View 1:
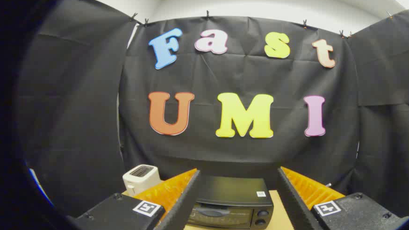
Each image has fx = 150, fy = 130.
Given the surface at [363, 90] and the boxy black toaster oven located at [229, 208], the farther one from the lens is the surface at [363, 90].
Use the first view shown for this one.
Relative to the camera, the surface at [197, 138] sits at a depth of 91.0cm.
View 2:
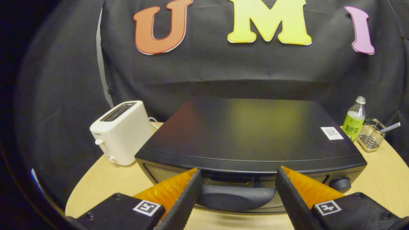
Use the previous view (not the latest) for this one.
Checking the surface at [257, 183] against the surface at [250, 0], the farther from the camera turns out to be the surface at [250, 0].
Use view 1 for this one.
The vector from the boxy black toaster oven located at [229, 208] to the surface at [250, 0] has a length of 174.2cm.
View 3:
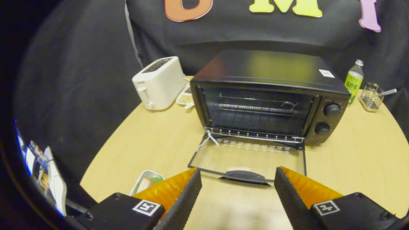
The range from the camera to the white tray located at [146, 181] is 31.1cm.
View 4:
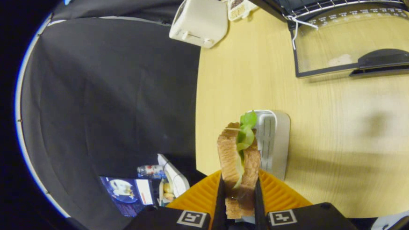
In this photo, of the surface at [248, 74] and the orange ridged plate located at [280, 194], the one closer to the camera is the orange ridged plate located at [280, 194].
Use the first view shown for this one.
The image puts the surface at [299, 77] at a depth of 82.7cm.
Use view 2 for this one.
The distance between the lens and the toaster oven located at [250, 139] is 19.2cm.
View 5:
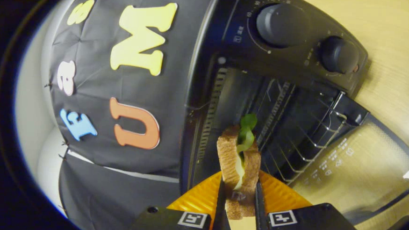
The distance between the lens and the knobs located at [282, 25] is 6.5cm.
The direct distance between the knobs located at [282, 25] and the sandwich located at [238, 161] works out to 11.6cm.
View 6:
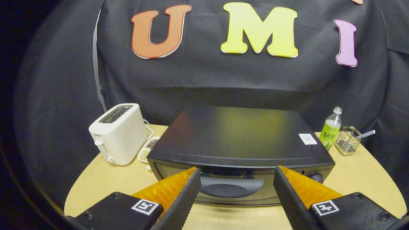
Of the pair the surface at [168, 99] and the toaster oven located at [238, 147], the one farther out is the surface at [168, 99].
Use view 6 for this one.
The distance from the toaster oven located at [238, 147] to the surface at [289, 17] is 73.4cm.
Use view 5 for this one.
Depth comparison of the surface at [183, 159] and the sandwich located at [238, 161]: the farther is the surface at [183, 159].
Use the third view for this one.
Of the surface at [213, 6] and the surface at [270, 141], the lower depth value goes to the surface at [270, 141].
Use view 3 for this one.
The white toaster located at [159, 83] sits 49.9cm from the camera.
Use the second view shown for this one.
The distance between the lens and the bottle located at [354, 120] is 25.2cm.
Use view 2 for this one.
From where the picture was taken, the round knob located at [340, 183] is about 10.8cm away.
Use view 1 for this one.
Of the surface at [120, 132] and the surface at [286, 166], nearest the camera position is the surface at [286, 166].
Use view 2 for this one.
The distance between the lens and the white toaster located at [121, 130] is 39.6cm.
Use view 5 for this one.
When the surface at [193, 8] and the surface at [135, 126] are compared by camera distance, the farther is the surface at [135, 126].
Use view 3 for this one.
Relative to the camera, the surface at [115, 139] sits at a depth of 50.2cm.
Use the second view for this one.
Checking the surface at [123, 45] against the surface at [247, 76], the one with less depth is the surface at [247, 76].
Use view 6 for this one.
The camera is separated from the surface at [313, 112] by 62.6cm.
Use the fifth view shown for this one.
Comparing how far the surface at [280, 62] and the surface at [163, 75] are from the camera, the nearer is the surface at [280, 62].
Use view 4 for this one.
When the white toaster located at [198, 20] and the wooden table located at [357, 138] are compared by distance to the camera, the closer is the wooden table.
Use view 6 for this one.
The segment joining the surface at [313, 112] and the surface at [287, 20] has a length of 56.8cm.
